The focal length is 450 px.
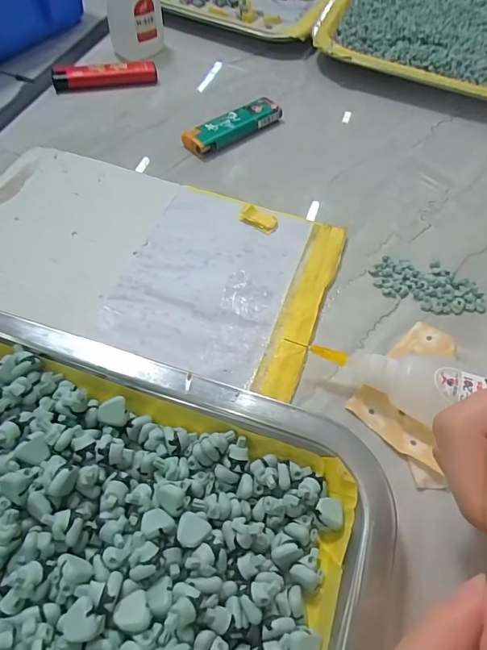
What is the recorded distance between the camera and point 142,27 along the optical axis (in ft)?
1.228

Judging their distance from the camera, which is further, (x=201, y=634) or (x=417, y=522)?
(x=417, y=522)

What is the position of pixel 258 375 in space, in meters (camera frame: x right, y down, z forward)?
(0.007, 0.025, 0.223)

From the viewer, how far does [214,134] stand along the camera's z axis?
31.9 centimetres

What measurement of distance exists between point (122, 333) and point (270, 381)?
7.8cm

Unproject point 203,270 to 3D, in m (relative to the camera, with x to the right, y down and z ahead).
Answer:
(-0.023, -0.031, 0.255)

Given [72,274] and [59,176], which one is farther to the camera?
[59,176]

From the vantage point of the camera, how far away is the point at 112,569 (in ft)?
0.521

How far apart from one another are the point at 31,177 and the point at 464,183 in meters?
0.295

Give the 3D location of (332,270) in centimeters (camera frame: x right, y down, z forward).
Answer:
(5.2, -3.2, 26.4)

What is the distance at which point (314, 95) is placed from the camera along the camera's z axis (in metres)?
0.373

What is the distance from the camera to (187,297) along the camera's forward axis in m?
0.244

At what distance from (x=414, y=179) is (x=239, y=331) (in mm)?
183

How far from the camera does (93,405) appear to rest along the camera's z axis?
0.201 m

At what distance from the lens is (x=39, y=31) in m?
0.401

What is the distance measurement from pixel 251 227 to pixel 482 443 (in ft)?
0.592

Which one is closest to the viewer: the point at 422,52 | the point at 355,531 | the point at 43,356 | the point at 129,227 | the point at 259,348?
the point at 355,531

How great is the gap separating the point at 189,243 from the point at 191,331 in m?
0.060

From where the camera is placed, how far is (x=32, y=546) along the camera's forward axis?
0.160 meters

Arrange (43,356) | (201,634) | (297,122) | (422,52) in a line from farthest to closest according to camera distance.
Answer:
(422,52) > (297,122) > (43,356) > (201,634)

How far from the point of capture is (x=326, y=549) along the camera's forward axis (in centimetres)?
17.9

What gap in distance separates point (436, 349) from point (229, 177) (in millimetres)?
175

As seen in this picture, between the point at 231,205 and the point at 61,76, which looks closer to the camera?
the point at 231,205
